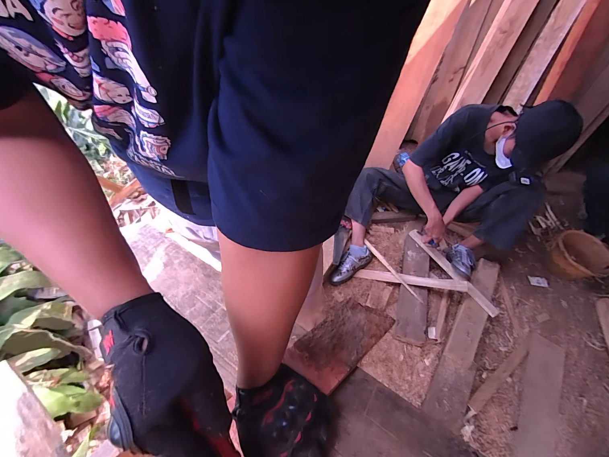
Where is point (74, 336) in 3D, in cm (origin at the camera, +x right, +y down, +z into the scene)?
(-98.4, 46.4, 111.7)

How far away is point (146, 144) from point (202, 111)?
0.315 ft

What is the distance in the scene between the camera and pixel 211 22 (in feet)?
0.492

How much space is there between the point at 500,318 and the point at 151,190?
141.0cm

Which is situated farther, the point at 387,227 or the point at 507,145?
the point at 387,227

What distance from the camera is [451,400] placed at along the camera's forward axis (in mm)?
925

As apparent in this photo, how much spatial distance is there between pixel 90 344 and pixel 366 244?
1.338 meters

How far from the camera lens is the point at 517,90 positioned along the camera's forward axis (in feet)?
4.511

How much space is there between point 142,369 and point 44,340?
1.007m

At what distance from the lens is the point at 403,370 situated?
1053mm

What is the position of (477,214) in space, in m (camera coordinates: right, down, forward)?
(0.814, -0.065, 1.226)

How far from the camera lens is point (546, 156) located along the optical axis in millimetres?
860

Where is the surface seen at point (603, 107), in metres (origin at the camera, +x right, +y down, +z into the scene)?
(1.719, -0.696, 1.502)

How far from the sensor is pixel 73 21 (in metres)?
0.171

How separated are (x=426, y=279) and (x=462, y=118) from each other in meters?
0.697

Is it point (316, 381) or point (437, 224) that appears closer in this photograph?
point (316, 381)

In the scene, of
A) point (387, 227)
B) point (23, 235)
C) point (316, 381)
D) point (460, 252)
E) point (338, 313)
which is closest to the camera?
point (23, 235)

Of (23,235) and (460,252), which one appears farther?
(460,252)

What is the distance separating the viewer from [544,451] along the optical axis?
2.955ft

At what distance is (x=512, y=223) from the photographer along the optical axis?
3.998ft

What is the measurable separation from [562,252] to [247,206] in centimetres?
162.3

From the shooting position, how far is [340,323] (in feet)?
1.574

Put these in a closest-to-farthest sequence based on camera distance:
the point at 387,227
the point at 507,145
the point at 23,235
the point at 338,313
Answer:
the point at 23,235 < the point at 338,313 < the point at 507,145 < the point at 387,227
